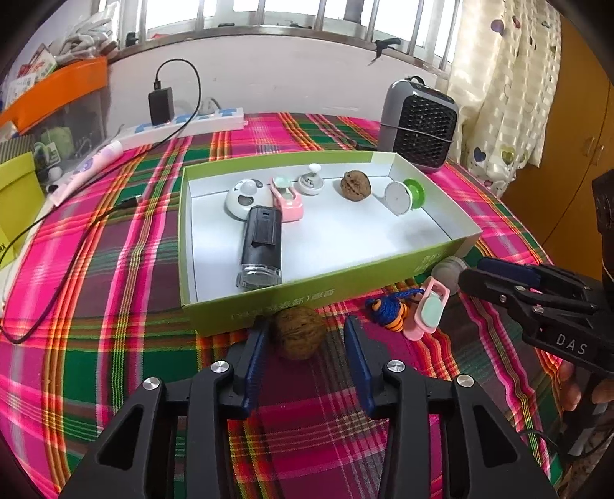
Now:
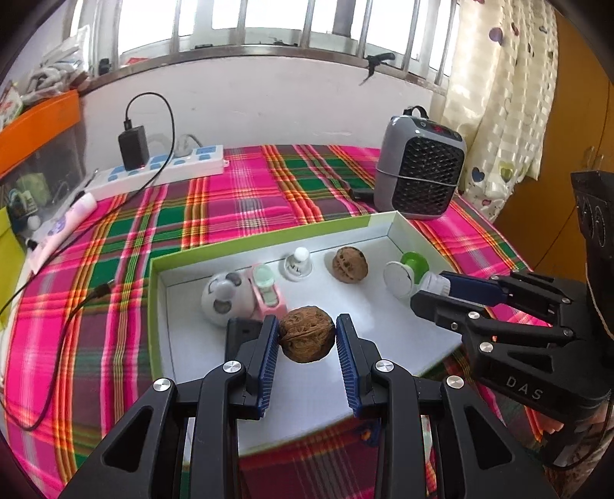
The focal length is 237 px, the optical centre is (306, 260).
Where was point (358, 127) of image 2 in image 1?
[366, 103]
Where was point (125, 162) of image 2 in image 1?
[152, 118]
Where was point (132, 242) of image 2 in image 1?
[160, 172]
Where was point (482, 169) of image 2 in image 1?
[483, 149]
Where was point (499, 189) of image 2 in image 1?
[501, 170]
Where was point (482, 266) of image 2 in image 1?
[478, 214]
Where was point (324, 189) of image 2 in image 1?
[334, 143]
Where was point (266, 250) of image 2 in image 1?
[283, 169]
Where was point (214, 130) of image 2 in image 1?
[233, 99]
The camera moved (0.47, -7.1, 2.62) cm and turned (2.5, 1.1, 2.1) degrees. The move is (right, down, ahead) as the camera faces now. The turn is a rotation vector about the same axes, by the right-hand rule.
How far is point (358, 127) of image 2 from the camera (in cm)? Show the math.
In image 1: (366, 103)
Lens distortion: too large to triangulate
Depth ≈ 51.9 cm
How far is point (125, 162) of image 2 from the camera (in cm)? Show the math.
In image 1: (152, 118)
Lens distortion: too large to triangulate
Depth ≈ 26.8 cm
